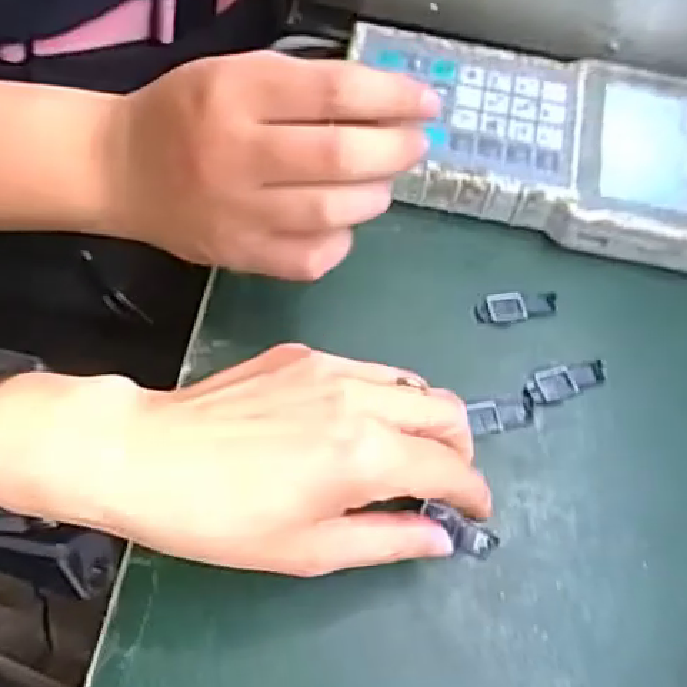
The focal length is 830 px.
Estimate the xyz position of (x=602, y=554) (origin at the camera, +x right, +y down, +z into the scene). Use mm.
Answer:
(109, 89, 350)

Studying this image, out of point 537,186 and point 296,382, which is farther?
point 537,186

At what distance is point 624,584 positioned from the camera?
1.130ft

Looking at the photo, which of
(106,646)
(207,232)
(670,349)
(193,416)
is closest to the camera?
(193,416)

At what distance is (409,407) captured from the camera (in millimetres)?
294

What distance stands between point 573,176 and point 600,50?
0.091 meters

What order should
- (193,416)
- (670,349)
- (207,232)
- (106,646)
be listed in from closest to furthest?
1. (193,416)
2. (106,646)
3. (207,232)
4. (670,349)

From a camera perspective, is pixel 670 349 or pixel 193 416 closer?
pixel 193 416

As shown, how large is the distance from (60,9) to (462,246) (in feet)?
0.882

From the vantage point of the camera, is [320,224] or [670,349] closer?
[320,224]

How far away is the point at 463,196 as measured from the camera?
41.2cm

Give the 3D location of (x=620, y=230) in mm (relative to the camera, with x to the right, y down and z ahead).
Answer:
(135, -55, 404)

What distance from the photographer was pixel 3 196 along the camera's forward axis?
378 mm

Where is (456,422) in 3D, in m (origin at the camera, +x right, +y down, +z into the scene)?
(0.042, 0.029, 0.307)

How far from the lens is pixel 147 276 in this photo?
577mm

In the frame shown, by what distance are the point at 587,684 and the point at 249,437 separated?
171mm

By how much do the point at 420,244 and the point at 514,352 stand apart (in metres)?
0.072

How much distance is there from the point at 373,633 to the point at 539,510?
0.089m

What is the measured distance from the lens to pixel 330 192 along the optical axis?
1.048 feet

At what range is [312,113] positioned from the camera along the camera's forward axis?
31.7cm

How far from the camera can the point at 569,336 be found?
15.65 inches

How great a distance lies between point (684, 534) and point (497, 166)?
191 mm

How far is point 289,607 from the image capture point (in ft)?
1.081
